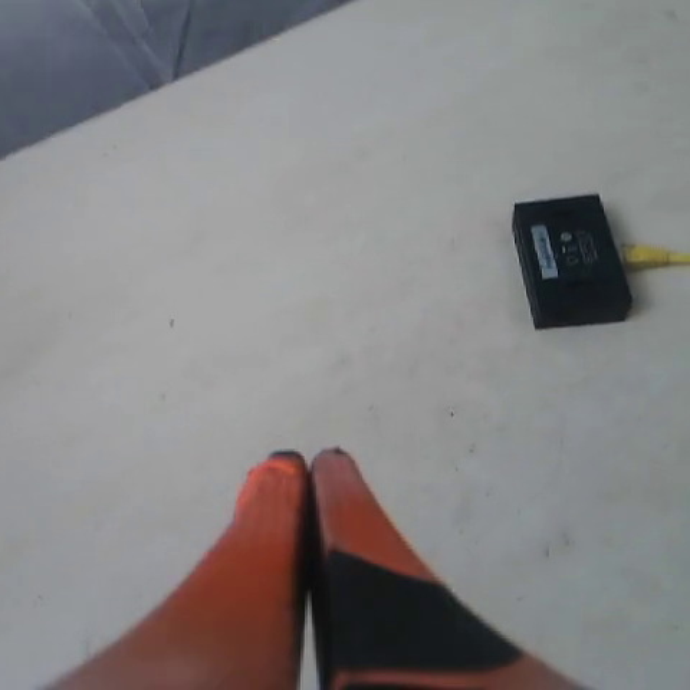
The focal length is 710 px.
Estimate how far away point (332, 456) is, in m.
0.11
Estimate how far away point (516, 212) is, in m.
0.46
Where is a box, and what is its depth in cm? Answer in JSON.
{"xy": [571, 259], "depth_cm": 43.3}
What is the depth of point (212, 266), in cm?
50.7
